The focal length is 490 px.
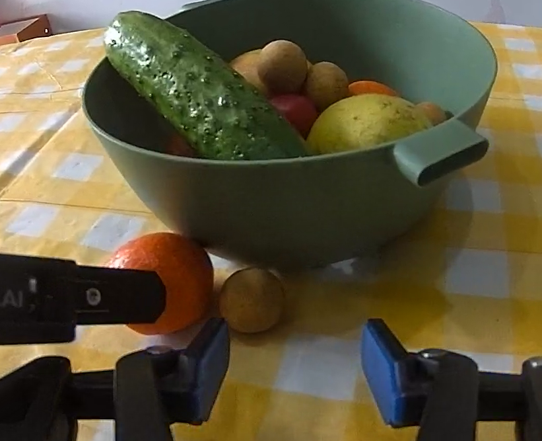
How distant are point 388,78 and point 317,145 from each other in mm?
105

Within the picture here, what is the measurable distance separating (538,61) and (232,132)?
310mm

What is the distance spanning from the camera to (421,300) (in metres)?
0.20

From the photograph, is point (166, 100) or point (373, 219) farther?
point (166, 100)

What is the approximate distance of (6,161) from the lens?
1.107 ft

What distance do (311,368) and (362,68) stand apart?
0.642 feet

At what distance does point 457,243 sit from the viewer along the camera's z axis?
0.22m

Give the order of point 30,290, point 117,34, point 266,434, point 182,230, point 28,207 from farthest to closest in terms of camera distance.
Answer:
1. point 28,207
2. point 117,34
3. point 182,230
4. point 266,434
5. point 30,290

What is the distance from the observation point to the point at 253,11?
296 mm

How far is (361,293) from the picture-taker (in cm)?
21.1

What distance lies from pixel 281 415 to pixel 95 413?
99 mm

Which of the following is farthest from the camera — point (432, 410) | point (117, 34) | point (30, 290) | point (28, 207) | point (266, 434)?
point (28, 207)

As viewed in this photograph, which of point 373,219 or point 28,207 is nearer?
point 373,219

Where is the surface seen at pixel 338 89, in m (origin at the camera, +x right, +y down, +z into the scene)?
(0.034, -0.067, 0.246)

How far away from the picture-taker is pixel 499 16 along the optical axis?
4.670 feet

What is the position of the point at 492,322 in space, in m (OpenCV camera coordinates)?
(0.092, 0.043, 0.189)

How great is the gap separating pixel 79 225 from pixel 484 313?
217 mm

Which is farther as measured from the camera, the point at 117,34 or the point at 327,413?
the point at 117,34

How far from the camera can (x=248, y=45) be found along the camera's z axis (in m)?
0.30

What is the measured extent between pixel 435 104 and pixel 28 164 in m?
0.28

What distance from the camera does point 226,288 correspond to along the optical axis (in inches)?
7.75

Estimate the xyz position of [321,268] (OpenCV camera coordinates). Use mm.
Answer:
(23, 22, 224)

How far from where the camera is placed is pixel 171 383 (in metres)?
0.10
